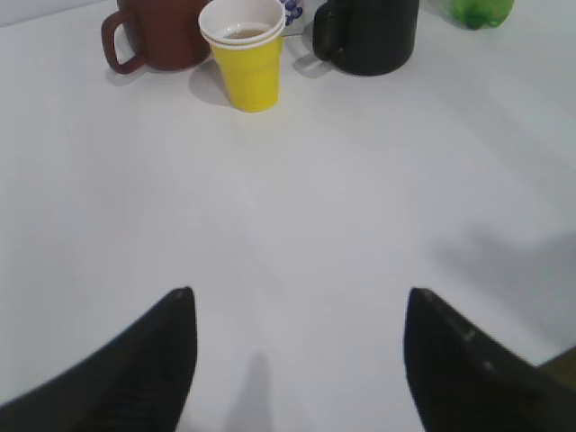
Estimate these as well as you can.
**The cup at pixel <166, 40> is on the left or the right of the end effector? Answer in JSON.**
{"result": "left"}

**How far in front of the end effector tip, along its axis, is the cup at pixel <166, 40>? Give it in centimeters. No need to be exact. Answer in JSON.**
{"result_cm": 35}

